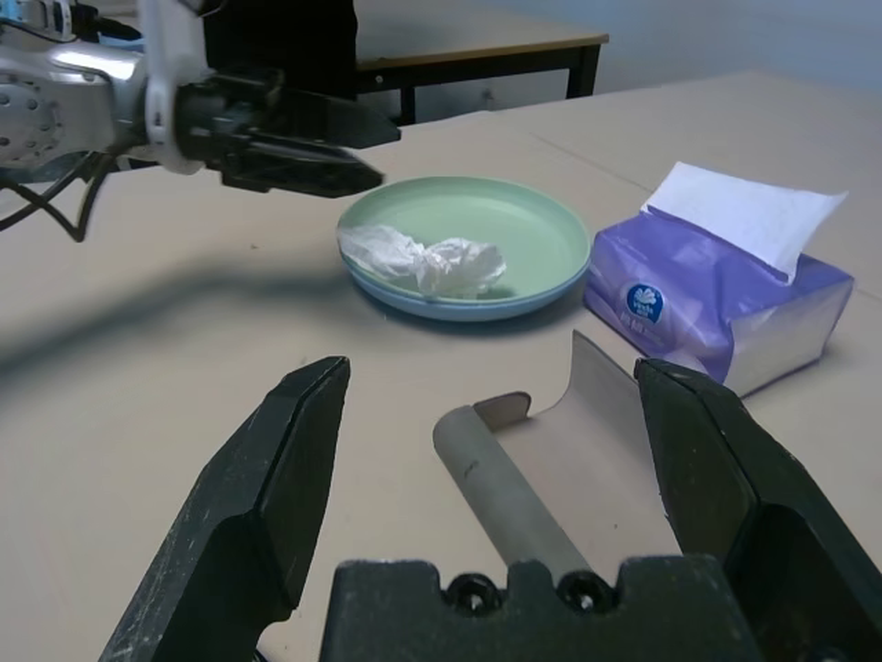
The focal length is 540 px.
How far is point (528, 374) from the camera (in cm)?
32.1
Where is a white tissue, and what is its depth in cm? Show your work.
Pixel: (455, 268)
Endpoints: (341, 249), (501, 276)
Size in pixels = sqrt((501 - 341)^2 + (276 - 249)^2) = 162 px
Actual size ≈ 10.8 cm
Distance = focal length * actual size / size in pixels = 540 * 10.8 / 162 = 36.0 cm
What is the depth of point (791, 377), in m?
0.322
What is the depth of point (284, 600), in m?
0.086
